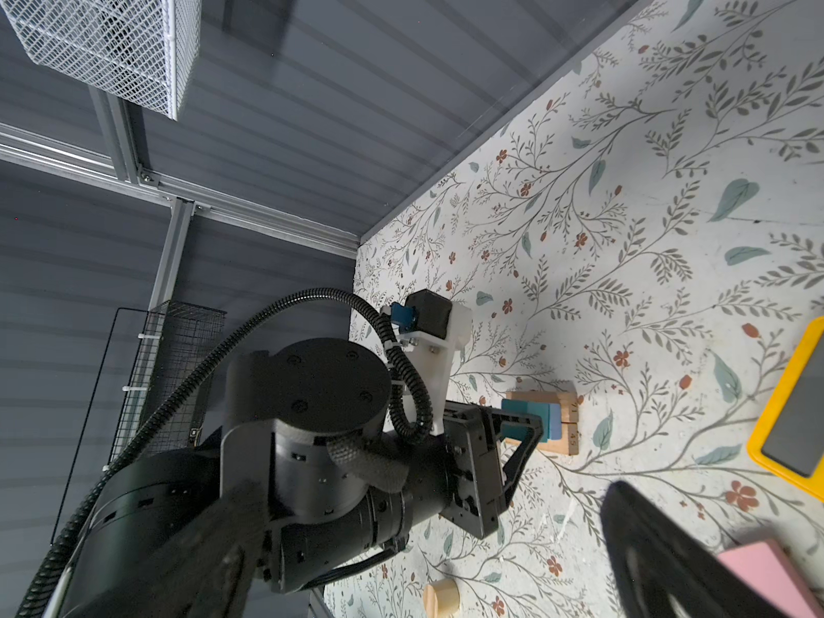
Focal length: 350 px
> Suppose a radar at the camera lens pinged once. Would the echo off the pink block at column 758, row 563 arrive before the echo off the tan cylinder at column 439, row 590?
yes
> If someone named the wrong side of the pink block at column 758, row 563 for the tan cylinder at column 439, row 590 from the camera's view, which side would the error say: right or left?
right
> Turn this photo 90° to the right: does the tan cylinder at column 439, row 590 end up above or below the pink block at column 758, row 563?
above
